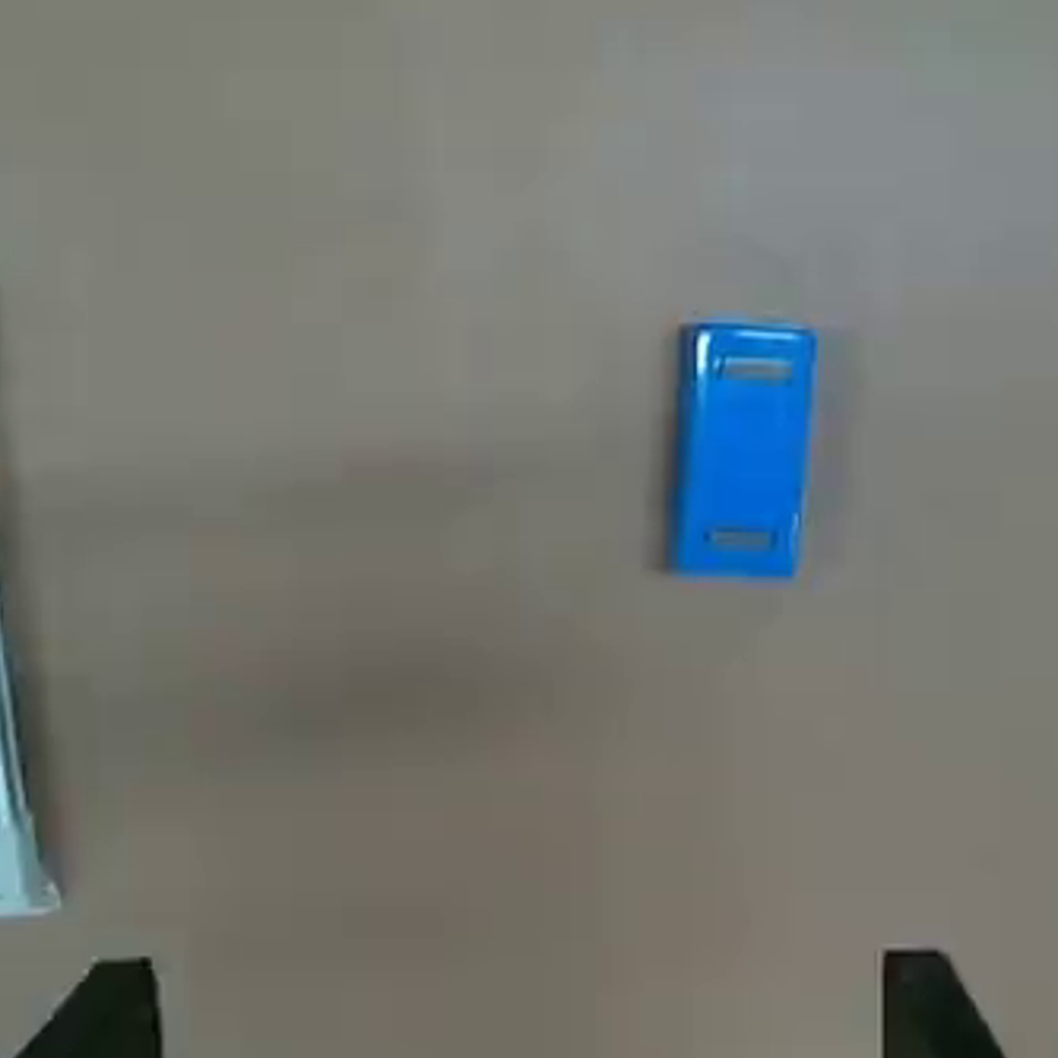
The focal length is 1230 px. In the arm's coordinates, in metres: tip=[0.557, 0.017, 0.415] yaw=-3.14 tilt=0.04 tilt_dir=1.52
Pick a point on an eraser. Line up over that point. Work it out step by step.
Eraser: pixel (745, 445)
Spot straight below the gripper: (586, 510)
Error right in the picture: about 0.068 m
Error up in the picture: about 0.032 m
Picture right, in the arm's axes = (cos(yaw), sin(yaw)) = (cos(-3.14), sin(-3.14)) = (-1.000, -0.002)
Picture up, in the arm's axes = (-sin(yaw), cos(yaw)) = (0.002, -1.000)
Move = error right * picture right + error up * picture up = 0.068 * (-1.000, -0.002) + 0.032 * (0.002, -1.000) = (-0.068, -0.032) m
New position = tip + move = (0.557, 0.017) + (-0.068, -0.032) = (0.489, -0.015) m
Distance to move = sqrt((-0.068)^2 + (-0.032)^2) = 0.075 m
Already lined up (within 0.02 m)? 0.075 >= 0.02, so no
